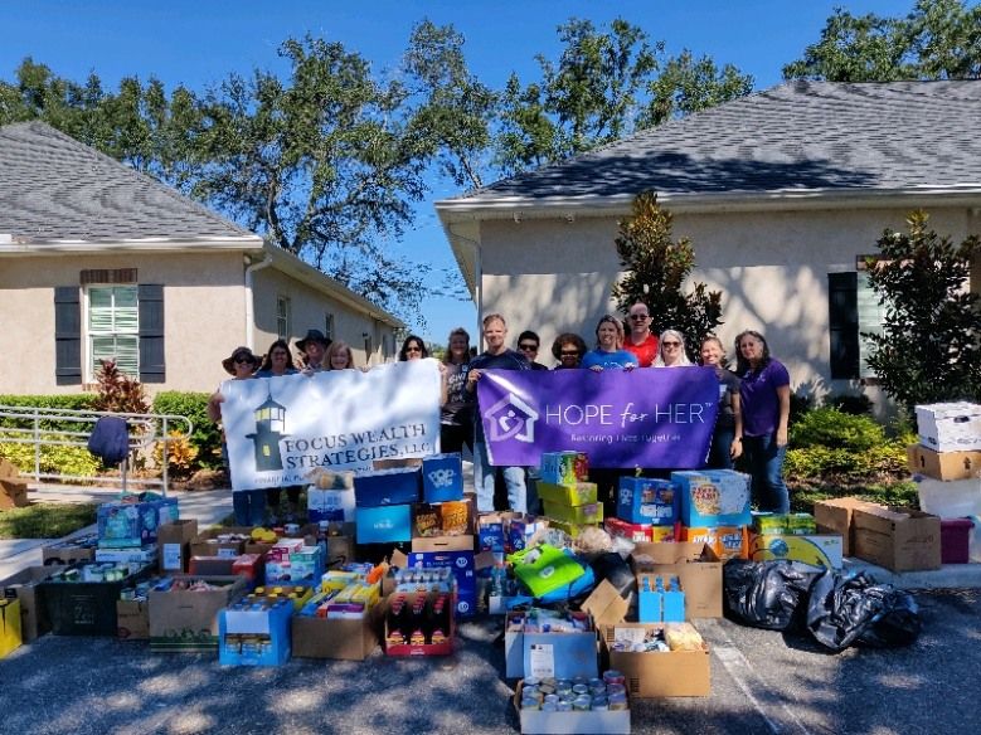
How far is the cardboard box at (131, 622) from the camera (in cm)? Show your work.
Endpoints: (132, 599), (132, 640)
True span: about 24.1 cm
Span in the image = 640 - 599 = 41 px
Focal length: about 780 px
Depth = focal length * true span / span in the image = 780 * 24.1 / 41 = 458.5 cm
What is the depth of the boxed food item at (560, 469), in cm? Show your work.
Endpoints: (538, 469), (588, 468)
True span: about 36.3 cm
Span in the image = sqrt((588 - 538)^2 + (469 - 468)^2) = 50 px
Depth = focal length * true span / span in the image = 780 * 36.3 / 50 = 566.3 cm
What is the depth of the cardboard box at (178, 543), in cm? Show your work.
Endpoints: (178, 519), (178, 573)
True span: about 36.6 cm
Span in the image = 573 - 519 = 54 px
Depth = focal length * true span / span in the image = 780 * 36.6 / 54 = 528.7 cm
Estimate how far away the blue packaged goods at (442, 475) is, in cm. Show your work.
Endpoints: (441, 454), (441, 503)
True span: about 34.1 cm
Span in the image = 503 - 454 = 49 px
Depth = focal length * true span / span in the image = 780 * 34.1 / 49 = 542.8 cm
